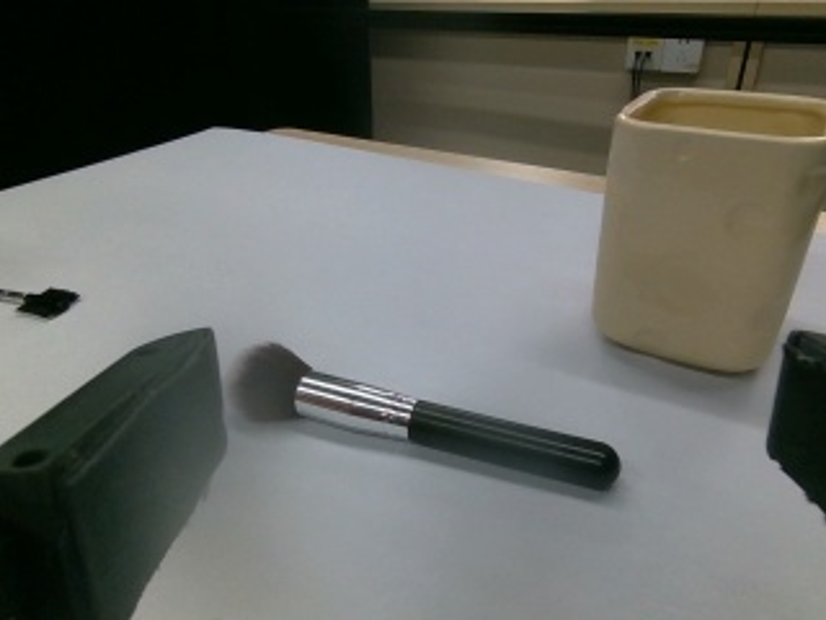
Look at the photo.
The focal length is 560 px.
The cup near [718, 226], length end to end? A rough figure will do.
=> 13 cm.
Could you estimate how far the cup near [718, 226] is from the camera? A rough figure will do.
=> 22 cm.
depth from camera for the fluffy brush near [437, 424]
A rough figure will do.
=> 22 cm.
